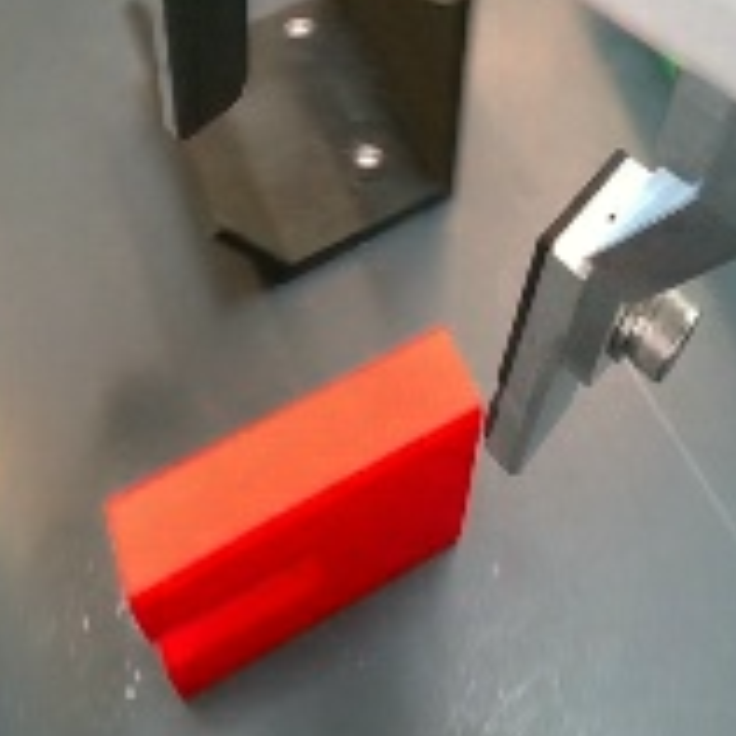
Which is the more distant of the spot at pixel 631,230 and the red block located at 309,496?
The red block located at 309,496

